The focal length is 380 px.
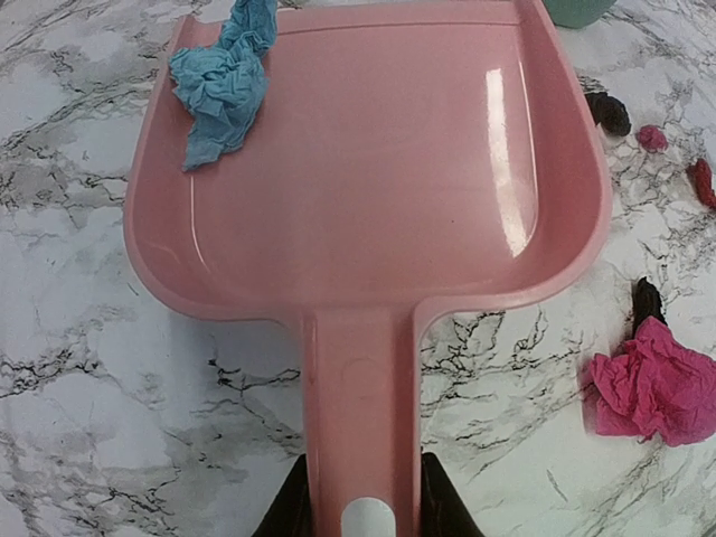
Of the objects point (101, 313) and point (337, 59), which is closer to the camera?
point (337, 59)

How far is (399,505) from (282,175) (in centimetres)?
10.4

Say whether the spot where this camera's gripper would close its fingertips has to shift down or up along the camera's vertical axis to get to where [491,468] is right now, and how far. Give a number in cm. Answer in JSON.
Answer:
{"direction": "down", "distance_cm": 4.5}

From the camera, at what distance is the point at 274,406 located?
16.2 cm

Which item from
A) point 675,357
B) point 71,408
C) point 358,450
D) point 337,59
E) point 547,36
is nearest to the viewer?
point 358,450

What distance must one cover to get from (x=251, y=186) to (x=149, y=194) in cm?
3.4

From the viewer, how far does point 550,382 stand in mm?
182

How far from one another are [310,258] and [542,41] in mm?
111

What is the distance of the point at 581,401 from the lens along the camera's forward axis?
18.2cm

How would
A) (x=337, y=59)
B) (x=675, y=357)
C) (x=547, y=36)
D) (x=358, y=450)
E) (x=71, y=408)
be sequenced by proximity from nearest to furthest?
(x=358, y=450) < (x=547, y=36) < (x=337, y=59) < (x=71, y=408) < (x=675, y=357)

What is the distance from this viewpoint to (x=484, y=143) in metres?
0.117

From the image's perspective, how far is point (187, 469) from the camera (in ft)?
0.492

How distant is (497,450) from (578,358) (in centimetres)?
7.0

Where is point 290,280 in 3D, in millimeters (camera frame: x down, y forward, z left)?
(1, 116, 23)

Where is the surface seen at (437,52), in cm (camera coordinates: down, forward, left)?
(-8.2, 12.0, -2.7)

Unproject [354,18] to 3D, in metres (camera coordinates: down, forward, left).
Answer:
(-0.100, 0.124, 0.004)

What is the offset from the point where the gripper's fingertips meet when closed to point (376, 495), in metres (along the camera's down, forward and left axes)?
(-0.003, -0.016, -0.002)

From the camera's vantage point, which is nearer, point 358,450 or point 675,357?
point 358,450

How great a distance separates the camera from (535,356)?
183 millimetres

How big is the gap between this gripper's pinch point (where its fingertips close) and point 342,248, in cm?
6.7

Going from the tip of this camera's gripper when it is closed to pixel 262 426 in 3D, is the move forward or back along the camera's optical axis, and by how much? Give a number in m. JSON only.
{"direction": "forward", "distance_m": 0.067}

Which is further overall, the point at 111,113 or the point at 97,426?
the point at 111,113

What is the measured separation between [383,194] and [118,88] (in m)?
0.199

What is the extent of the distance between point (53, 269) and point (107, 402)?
0.080 m

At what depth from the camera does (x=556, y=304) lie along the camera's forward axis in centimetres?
19.1

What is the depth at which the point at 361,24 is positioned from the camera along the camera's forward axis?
123mm

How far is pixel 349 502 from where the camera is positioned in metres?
0.076
